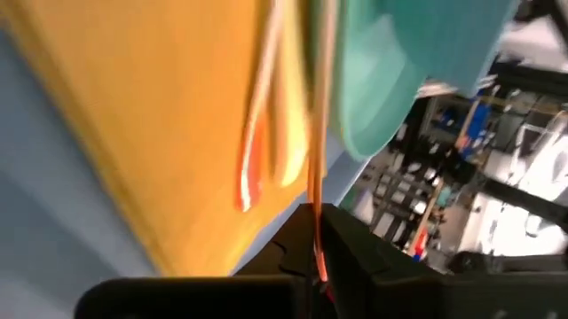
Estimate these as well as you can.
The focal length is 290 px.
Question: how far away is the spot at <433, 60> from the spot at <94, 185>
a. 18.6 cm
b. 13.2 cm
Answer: a

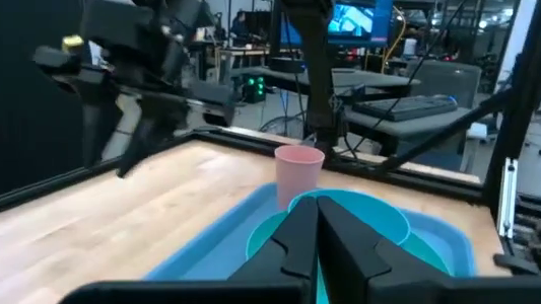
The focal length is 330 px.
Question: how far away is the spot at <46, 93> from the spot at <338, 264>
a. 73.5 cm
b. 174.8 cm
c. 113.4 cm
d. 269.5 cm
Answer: d

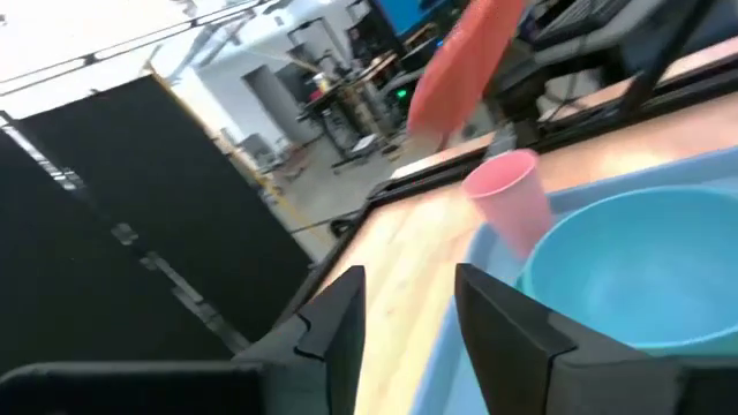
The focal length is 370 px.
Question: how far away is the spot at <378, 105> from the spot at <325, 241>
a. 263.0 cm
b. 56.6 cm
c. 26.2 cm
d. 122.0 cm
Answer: a

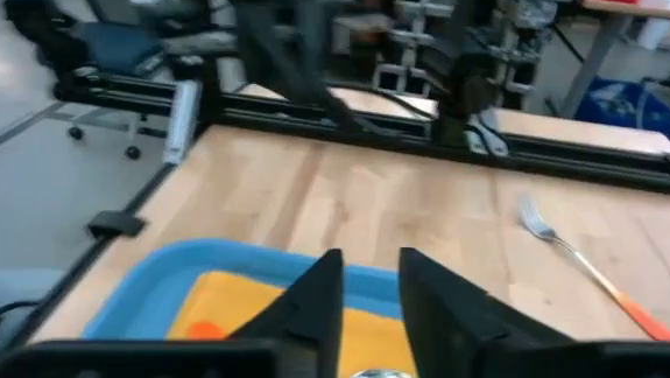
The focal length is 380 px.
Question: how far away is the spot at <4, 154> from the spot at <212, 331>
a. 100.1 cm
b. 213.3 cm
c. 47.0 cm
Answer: b

